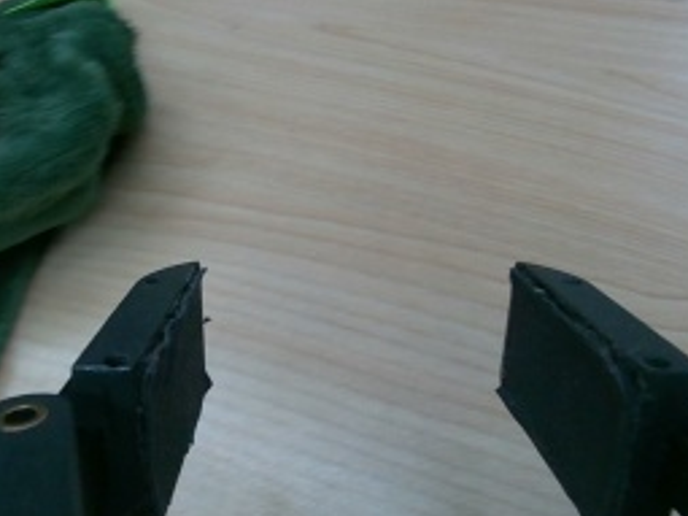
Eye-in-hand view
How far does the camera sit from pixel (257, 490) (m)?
0.136
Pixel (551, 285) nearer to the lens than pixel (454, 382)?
yes
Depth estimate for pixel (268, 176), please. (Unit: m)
0.197
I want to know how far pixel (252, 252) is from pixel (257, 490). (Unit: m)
0.070
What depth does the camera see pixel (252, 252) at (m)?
0.178
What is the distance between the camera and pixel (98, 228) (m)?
0.185
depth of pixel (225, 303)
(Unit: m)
0.167
